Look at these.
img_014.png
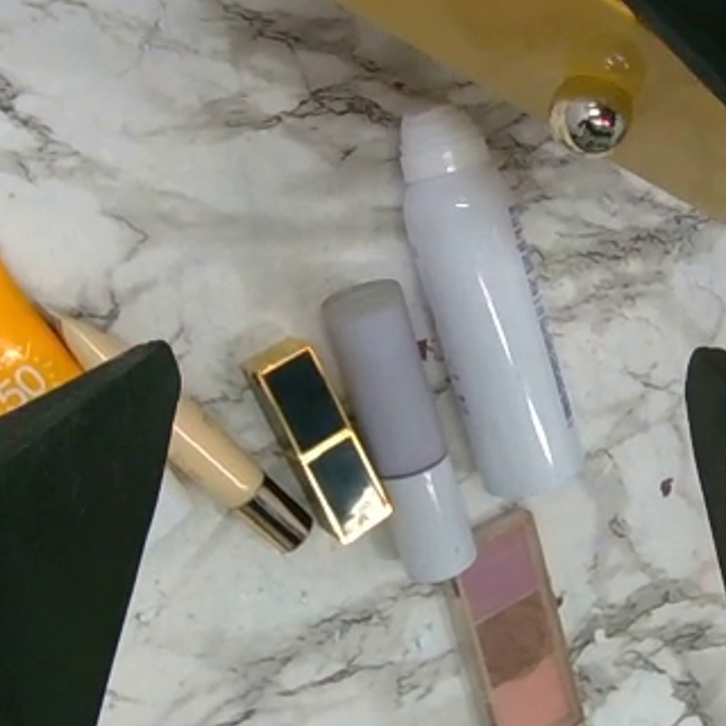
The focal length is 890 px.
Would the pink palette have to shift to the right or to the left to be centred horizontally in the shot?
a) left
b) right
a
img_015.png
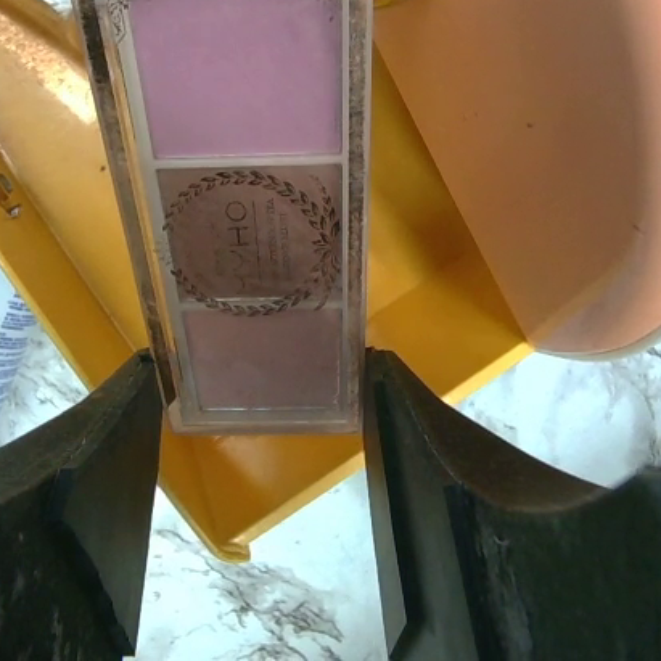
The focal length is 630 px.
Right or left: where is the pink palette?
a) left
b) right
a
